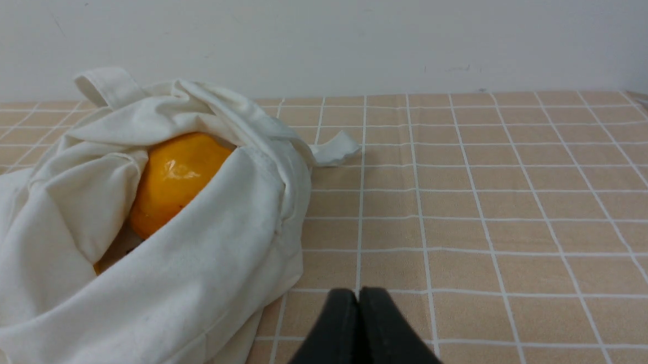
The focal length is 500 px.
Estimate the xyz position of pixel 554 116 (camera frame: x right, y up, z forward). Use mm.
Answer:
(256, 73, 555)

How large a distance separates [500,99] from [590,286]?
12.17 inches

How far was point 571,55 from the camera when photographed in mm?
580

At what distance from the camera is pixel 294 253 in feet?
0.924

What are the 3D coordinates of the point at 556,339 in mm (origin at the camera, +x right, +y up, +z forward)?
(43, -29, 92)

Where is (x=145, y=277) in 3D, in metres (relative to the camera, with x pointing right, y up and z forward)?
(-0.068, -0.037, 0.191)

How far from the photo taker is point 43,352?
212 mm

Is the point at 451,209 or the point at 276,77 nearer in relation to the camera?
the point at 451,209

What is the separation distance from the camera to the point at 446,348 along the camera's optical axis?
299 mm

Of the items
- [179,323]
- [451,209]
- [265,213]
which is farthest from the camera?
[451,209]

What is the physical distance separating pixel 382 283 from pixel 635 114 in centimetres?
40.2

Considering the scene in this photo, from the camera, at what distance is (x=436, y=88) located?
2.018ft

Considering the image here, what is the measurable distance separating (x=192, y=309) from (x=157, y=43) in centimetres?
49.3

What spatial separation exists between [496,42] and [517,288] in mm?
339

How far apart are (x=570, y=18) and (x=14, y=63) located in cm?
66.5

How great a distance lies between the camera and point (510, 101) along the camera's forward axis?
58.9 centimetres

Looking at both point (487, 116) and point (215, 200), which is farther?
point (487, 116)

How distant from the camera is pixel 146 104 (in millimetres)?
362

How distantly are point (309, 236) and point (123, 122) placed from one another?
159 mm

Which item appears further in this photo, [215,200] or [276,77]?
[276,77]

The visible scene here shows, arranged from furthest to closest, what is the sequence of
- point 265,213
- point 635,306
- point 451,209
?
point 451,209 → point 635,306 → point 265,213

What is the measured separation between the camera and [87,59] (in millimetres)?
623

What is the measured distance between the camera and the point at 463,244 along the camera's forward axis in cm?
37.8
